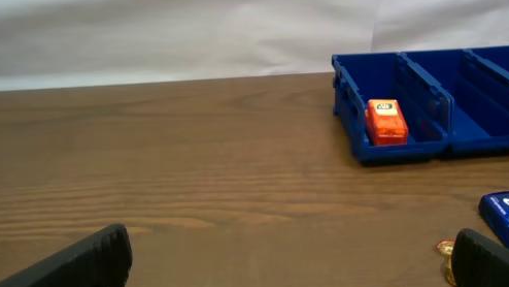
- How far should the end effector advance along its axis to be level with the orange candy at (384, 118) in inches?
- 11.4 inches.
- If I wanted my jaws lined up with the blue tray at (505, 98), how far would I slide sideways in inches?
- Right: 9.7 inches.
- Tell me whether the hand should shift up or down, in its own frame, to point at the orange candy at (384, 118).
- Down.
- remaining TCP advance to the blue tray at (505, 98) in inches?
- 12.5 inches.
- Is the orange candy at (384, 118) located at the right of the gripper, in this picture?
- Yep.
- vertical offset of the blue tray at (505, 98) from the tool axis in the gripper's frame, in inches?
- Down: 3.0 inches.
